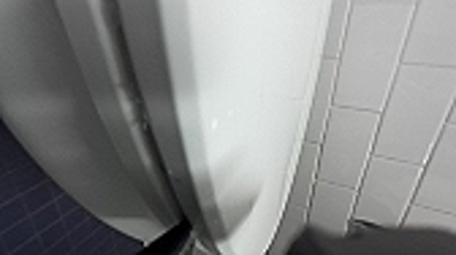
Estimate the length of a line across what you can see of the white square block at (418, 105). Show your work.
Physical size ≈ 13.9 cm
Endpoints: (401, 158), (431, 68)
Size in the image = √((431 − 401)² + (158 − 68)²) = 95 px
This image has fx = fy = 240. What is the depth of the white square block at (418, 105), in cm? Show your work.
Depth = focal length × physical size ÷ size in the image = 240 × 13.9 ÷ 95 = 35.1 cm
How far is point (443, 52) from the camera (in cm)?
31.9
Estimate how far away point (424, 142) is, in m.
0.365
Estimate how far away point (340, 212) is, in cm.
46.6
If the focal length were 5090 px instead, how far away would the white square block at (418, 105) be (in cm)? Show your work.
Depth = focal length × physical size ÷ size in the image = 5090 × 13.9 ÷ 95 = 744.7 cm
